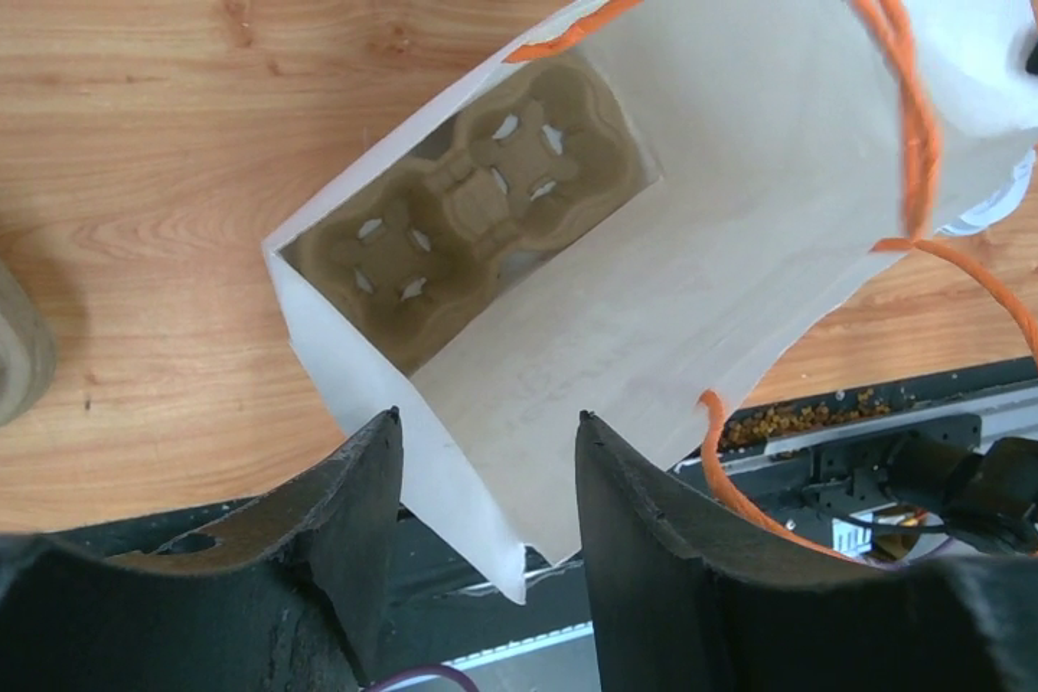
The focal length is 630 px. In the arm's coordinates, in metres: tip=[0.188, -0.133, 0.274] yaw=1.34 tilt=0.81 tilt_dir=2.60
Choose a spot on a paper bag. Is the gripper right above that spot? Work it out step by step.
Paper bag: pixel (663, 345)
Where the gripper would land: (362, 329)
Offset right in the image: about 0.092 m
Offset up in the image: about 0.010 m (measured in the arm's xy plane; from this camera angle, the point appears below the landing spot)
Image right, in the arm's axes = (cos(yaw), sin(yaw)) = (cos(1.34), sin(1.34)) = (0.229, 0.973)
Image up, in the arm's axes = (-sin(yaw), cos(yaw)) = (-0.973, 0.229)
Move = offset right * image right + offset up * image up = 0.092 * (0.229, 0.973) + 0.010 * (-0.973, 0.229) = (0.011, 0.092) m
Target = tip + move = (0.188, -0.133) + (0.011, 0.092) = (0.199, -0.041) m
Distance to move = sqrt(0.011^2 + 0.092^2) = 0.093 m
Lined up (within 0.02 m)? 0.093 >= 0.02, so no
